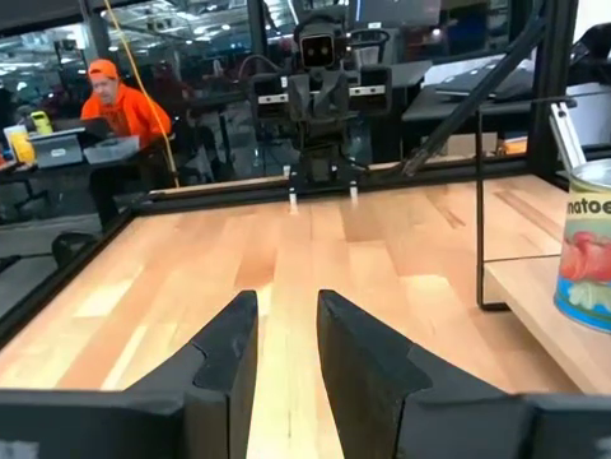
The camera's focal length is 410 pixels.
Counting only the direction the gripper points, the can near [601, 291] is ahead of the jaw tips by 13.4 cm.
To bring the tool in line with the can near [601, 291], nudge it right.
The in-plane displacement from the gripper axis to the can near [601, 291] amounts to 21.4 cm right and 6.7 cm down.
